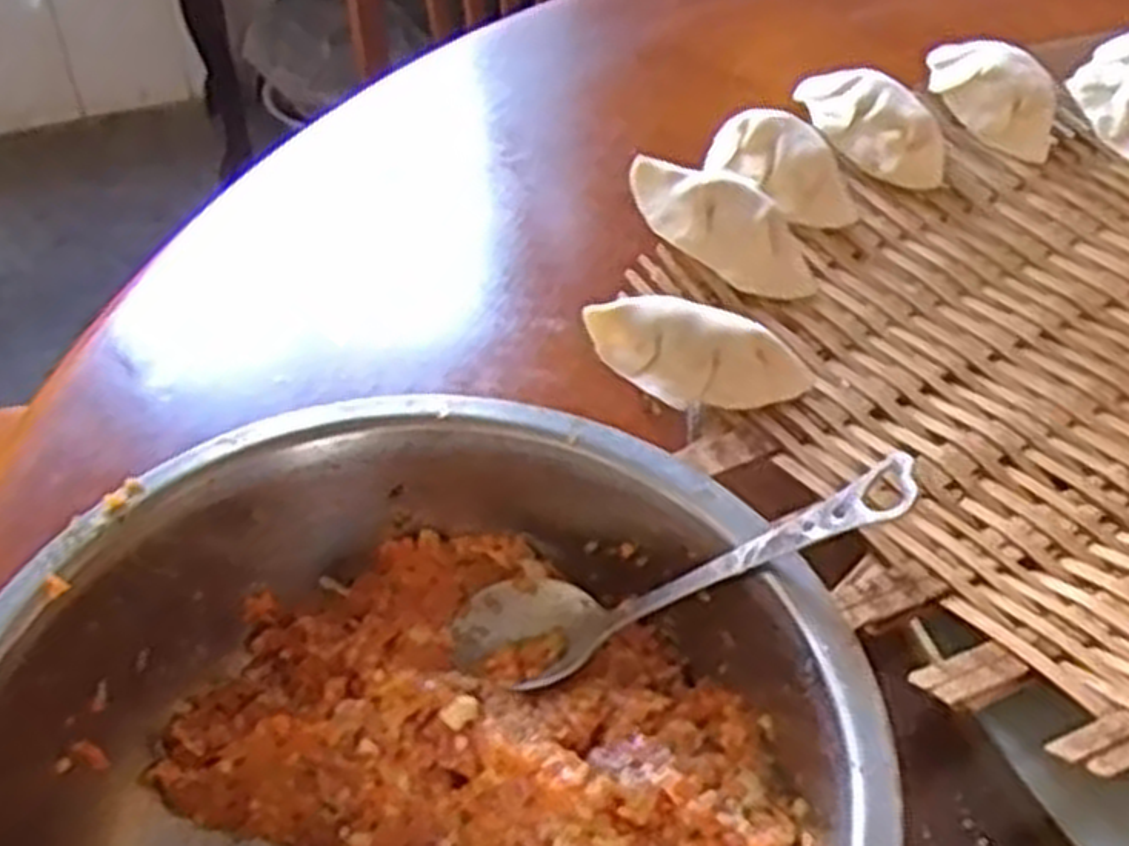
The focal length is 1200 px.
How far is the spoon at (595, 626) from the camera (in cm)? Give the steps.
Opposite edges: (453, 650), (920, 494)
True size across the view ≈ 13.9 cm
Apparent size = sqrt((920 - 453)^2 + (650 - 494)^2) = 492 px
Depth = focal length * true size / apparent size = 1200 * 13.9 / 492 = 33.9 cm
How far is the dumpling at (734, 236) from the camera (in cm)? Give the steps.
Opposite edges: (632, 161), (816, 287)
True size across the view ≈ 8.5 cm
Apparent size = sqrt((816 - 632)^2 + (287 - 161)^2) = 223 px
Depth = focal length * true size / apparent size = 1200 * 8.5 / 223 = 45.7 cm
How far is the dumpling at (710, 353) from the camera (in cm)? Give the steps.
Opposite edges: (595, 353), (794, 353)
True size across the view ≈ 6.8 cm
Apparent size = 794 - 595 = 199 px
Depth = focal length * true size / apparent size = 1200 * 6.8 / 199 = 41.0 cm
